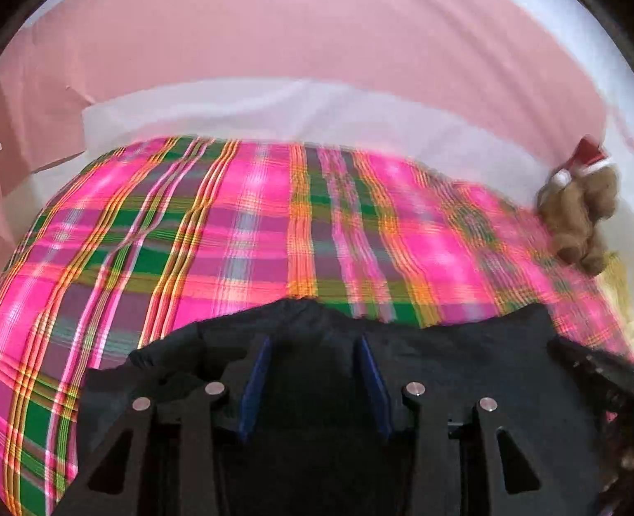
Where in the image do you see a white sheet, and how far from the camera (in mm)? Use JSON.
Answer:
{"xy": [274, 110], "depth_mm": 472}

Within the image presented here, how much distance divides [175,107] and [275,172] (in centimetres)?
32.2

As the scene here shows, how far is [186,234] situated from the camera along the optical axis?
262 millimetres

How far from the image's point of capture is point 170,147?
1.370 ft

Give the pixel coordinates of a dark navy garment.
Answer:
[460, 353]

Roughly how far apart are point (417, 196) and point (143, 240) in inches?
17.66

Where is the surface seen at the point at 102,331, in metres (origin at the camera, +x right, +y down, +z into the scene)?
(-0.188, 0.061, 0.156)

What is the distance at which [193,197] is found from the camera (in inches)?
12.13

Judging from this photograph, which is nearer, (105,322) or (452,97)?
(105,322)

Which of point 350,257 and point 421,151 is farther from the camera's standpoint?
point 421,151

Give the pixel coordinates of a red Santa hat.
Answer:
[588,153]

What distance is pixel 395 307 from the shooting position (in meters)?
0.248

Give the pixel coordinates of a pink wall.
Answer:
(274,39)

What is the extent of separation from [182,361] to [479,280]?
368mm

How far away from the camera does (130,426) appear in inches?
1.76

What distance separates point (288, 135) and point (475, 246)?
17.31 inches

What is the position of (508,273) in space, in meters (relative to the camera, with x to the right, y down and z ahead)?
(0.332, 0.021, 0.347)

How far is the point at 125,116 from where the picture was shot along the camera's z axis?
1.345ft

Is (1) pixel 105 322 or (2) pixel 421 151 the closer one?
(1) pixel 105 322

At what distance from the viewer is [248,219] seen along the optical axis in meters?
0.300

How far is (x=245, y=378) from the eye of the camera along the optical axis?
0.076m
